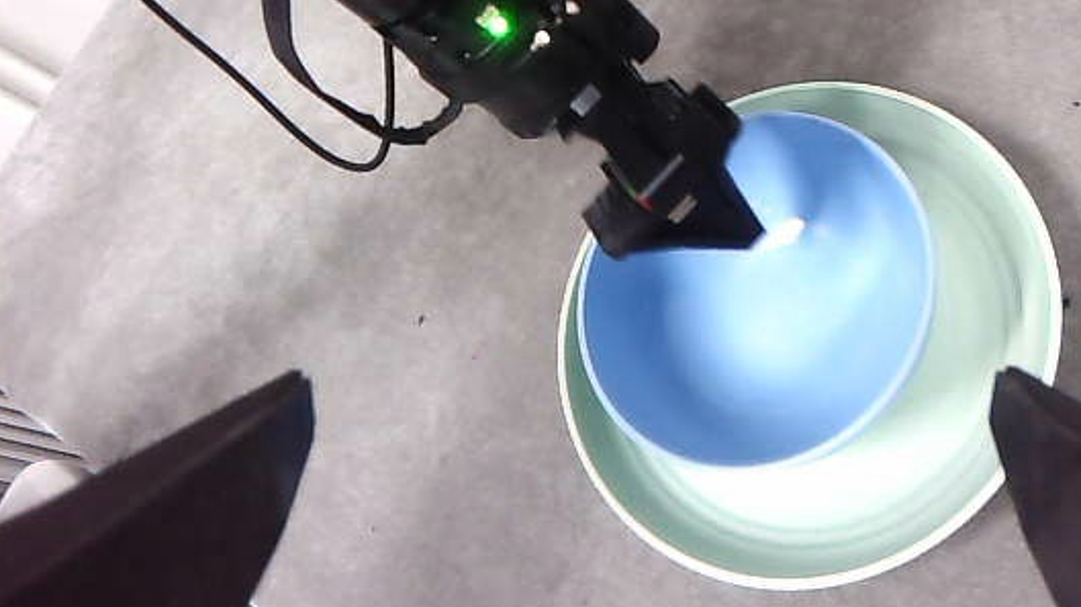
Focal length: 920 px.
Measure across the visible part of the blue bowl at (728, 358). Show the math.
True size ≈ 13.5 cm
Edge pixels: (620, 423), (909, 187)
Size in pixels = sqrt((909 - 620)^2 + (423 - 187)^2) = 373 px
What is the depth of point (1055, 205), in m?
0.35
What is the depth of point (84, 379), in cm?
56.6
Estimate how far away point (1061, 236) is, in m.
0.34
